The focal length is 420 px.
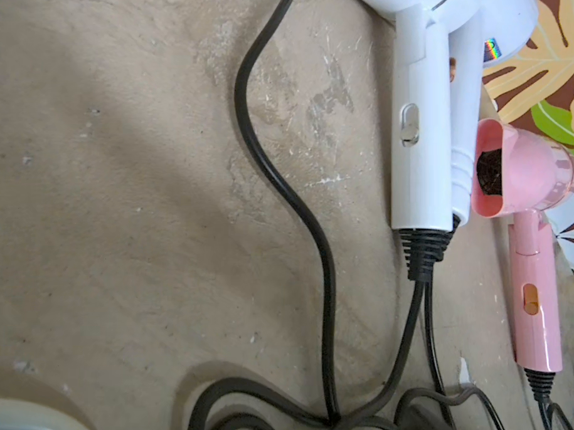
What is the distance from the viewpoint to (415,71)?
0.916 feet

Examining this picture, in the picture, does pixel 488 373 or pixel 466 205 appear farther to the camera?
pixel 488 373

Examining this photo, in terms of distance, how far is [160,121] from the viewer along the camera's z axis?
15.1 centimetres

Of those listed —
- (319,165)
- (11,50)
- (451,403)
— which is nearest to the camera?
(11,50)

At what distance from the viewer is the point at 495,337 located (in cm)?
41.8

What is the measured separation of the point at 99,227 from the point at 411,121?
0.692 feet

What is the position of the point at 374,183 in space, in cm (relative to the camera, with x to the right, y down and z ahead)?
(5.0, -1.9, 28.0)

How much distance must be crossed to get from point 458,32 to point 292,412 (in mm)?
286

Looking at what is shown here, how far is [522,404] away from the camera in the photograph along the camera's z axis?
45.2 centimetres

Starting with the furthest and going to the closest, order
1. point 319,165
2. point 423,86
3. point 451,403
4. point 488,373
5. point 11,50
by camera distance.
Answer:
point 488,373 > point 451,403 > point 423,86 > point 319,165 > point 11,50

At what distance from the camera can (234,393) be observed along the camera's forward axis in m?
0.163

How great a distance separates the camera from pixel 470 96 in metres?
0.328

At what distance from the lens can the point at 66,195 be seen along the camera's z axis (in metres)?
0.118

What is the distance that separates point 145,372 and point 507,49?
38.8 centimetres

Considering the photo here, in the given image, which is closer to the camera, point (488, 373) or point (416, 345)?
point (416, 345)

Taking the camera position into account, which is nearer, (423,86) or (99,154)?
(99,154)

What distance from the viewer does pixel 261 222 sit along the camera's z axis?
0.190m

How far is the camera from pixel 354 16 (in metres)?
0.293

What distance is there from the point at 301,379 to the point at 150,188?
0.357 feet

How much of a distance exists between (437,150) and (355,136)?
1.88 inches

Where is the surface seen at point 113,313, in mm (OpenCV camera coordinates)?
(-55, 29, 126)

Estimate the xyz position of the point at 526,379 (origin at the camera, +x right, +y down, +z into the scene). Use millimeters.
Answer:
(219, 146, 470)

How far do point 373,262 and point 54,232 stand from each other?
0.630 ft
